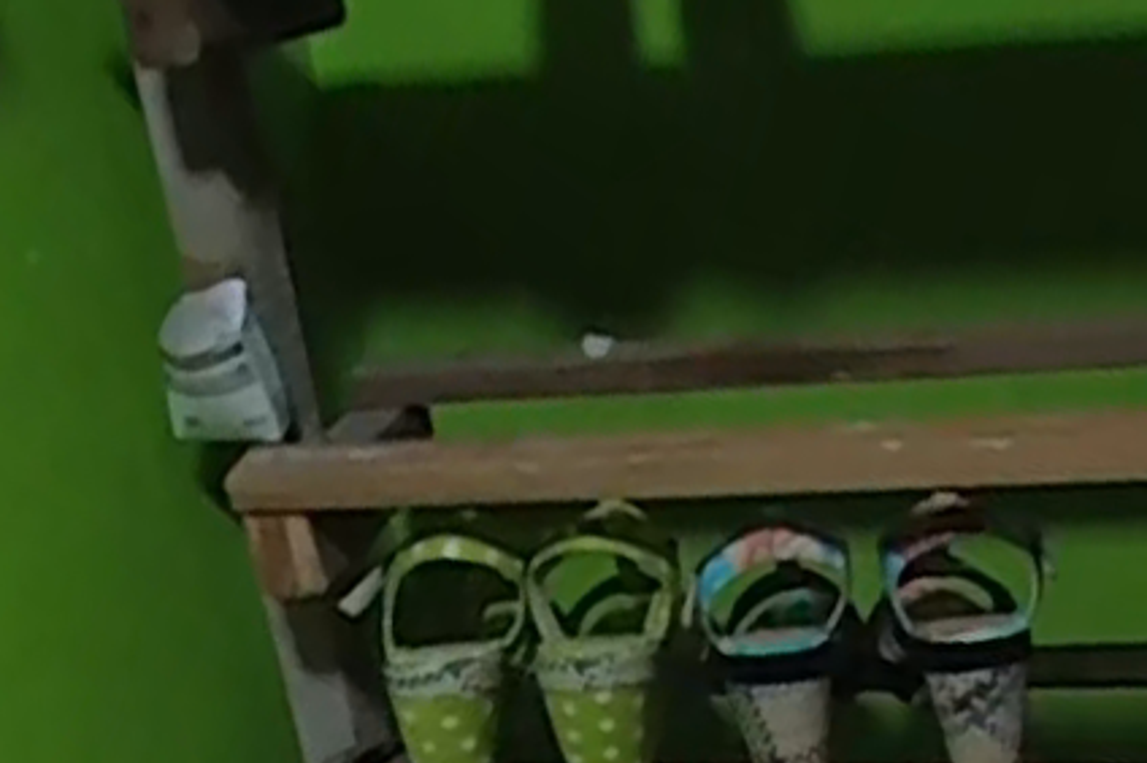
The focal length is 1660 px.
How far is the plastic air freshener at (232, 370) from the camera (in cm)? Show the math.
Edges: (224, 278), (223, 442)
True span ≈ 8.6 cm
Span in the image = √((224 − 223)² + (442 − 278)²) = 164 px
Depth = focal length × true span ÷ span in the image = 1660 × 8.6 ÷ 164 = 87.0 cm
